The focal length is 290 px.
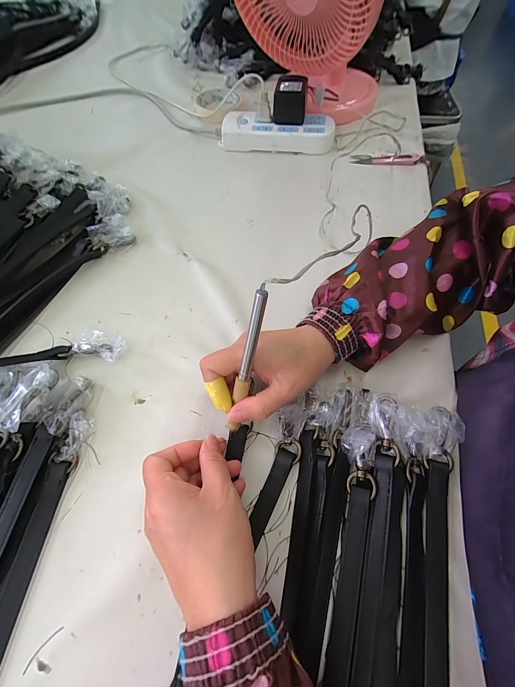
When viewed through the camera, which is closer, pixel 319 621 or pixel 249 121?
pixel 319 621

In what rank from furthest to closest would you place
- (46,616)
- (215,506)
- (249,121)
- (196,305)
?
(249,121)
(196,305)
(46,616)
(215,506)

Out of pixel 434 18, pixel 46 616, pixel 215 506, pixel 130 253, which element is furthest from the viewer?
pixel 434 18

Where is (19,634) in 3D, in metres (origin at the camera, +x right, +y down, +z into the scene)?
(-0.168, 0.206, 0.206)

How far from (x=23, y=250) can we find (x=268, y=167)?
383mm

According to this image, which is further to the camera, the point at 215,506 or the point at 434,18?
the point at 434,18

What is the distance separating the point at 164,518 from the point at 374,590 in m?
0.160

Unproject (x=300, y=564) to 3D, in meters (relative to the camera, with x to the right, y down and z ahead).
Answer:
(0.033, 0.169, 0.216)

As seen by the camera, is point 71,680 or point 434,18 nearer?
point 71,680

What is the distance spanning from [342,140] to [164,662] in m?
0.669

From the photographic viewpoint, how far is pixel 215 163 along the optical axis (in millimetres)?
499

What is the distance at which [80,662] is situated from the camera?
0.644 ft

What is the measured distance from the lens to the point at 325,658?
189 millimetres

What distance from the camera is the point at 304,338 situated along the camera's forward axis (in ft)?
0.807

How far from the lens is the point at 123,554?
225 mm

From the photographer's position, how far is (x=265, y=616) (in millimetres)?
155

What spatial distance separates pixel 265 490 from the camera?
0.241 meters

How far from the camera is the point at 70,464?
256 millimetres

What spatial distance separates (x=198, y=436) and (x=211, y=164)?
1.487 ft

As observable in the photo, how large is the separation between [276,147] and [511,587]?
0.574m

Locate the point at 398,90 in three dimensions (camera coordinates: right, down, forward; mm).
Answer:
(274, -489, 555)

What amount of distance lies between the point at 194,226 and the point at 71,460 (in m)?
0.311

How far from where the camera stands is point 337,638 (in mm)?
192
